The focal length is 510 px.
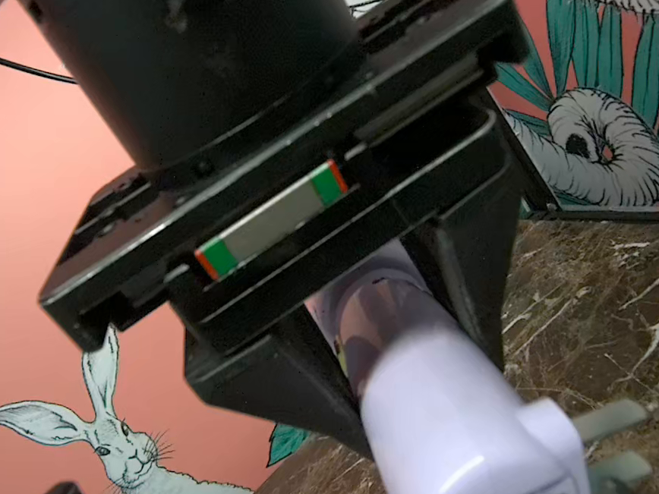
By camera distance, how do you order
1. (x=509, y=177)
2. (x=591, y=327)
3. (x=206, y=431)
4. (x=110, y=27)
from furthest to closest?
1. (x=206, y=431)
2. (x=591, y=327)
3. (x=509, y=177)
4. (x=110, y=27)

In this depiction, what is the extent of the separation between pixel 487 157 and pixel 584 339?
46.0 cm

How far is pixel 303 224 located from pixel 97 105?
4.4 cm

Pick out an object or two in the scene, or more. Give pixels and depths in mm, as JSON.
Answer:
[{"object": "grey strip", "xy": [270, 222], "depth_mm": 92}, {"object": "lilac flashlight", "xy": [452, 454], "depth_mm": 97}]

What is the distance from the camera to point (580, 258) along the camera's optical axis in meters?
0.59

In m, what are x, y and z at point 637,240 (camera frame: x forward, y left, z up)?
(0.548, -0.331, 0.008)

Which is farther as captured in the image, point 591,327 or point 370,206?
point 591,327

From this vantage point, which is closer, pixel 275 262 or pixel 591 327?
pixel 275 262

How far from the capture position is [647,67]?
1.733 feet

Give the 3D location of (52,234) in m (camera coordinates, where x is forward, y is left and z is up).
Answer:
(0.634, 0.343, 0.016)

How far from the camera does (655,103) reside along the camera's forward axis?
549 mm

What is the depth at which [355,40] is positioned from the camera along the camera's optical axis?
0.10 metres

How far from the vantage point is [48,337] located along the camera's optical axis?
2.091 ft

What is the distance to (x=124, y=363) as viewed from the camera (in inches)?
26.20

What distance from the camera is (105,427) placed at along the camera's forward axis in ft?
2.17

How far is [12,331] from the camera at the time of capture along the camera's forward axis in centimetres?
62.5

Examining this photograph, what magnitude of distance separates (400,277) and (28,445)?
2.140ft
